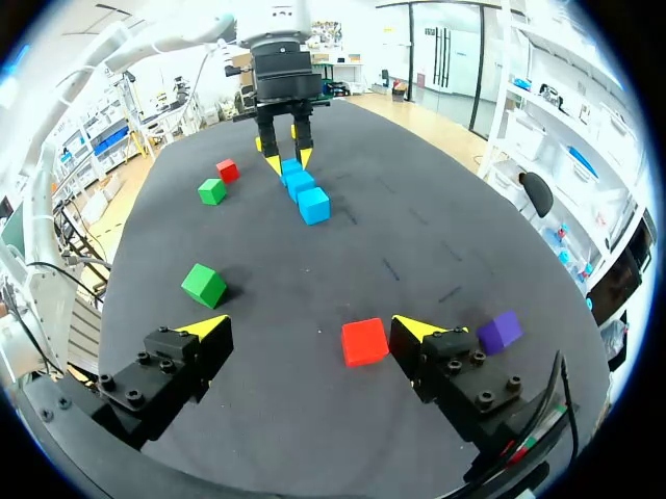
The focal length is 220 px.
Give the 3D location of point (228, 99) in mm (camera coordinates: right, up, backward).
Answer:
(-1550, 2449, -2926)

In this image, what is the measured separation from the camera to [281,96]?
191 millimetres

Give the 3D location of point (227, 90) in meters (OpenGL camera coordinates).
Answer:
(-1.555, 2.571, -2.822)

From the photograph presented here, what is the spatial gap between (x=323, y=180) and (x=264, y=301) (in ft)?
0.687

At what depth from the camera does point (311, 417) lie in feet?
0.432

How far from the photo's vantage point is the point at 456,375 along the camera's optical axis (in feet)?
0.166

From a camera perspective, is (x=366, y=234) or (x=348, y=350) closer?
(x=348, y=350)

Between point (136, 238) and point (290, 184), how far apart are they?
0.281 metres

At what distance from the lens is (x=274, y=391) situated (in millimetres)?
147

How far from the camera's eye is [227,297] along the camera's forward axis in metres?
0.208

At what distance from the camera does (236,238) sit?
0.858 ft

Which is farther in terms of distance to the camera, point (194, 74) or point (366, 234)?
point (194, 74)

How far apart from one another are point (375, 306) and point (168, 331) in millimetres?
170

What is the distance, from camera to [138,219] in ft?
1.021

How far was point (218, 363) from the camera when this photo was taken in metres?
0.084

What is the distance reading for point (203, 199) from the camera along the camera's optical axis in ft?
1.017

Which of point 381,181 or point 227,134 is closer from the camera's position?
point 381,181

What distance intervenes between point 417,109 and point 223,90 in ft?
10.914

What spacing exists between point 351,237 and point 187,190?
1.029ft

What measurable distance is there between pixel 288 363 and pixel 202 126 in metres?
3.949

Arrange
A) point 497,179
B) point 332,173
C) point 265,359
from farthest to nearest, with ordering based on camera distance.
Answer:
point 497,179 > point 332,173 > point 265,359

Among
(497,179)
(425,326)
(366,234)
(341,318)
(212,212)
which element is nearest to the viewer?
(425,326)

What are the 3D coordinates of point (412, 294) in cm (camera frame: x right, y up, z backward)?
(9.1, -5.1, -19.8)
